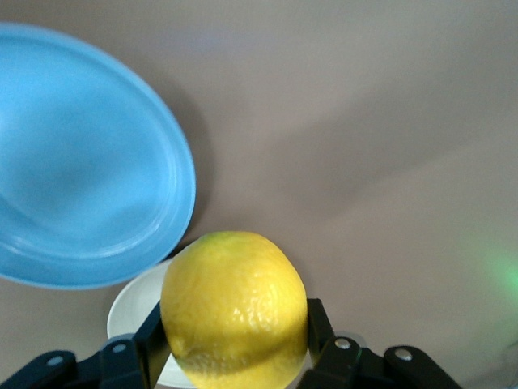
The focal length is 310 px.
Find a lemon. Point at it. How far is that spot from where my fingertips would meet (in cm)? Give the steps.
Where the fingertips would meet: pixel (240, 309), depth ~ 16.4 cm
Lemon: pixel (235, 307), depth ~ 12.2 cm
Ahead = object depth - fingertip depth = 12.2 - 16.4 = -4.2 cm
Right of the fingertips ~ 0.1 cm
Down from the fingertips ~ -1.6 cm
Total distance = sqrt(ahead**2 + right**2 + down**2) = sqrt((-4.2)**2 + 0.1**2 + (-1.6)**2) = 4.5 cm
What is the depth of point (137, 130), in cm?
22.9
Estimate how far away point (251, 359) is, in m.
0.120
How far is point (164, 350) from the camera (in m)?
0.138
